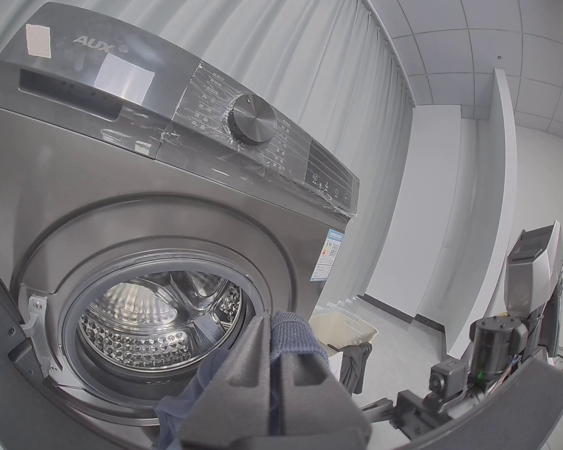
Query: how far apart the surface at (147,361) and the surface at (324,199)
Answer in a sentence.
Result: distance from the surface at (147,361) to the surface at (324,199) is roughly 19.4 inches
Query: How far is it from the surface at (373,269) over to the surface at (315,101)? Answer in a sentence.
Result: Measured in 3D, the distance from the surface at (373,269) to the surface at (315,101) is 81.7 inches.
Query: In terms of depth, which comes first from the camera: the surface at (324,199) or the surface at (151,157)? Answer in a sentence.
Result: For the surface at (324,199) versus the surface at (151,157), closer to the camera is the surface at (151,157).
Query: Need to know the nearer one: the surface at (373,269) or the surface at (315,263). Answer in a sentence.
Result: In the depth comparison of the surface at (373,269) and the surface at (315,263), the closer one is the surface at (315,263).
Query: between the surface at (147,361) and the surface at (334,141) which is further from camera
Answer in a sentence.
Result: Between the surface at (147,361) and the surface at (334,141), the greater distance from the camera belongs to the surface at (334,141).
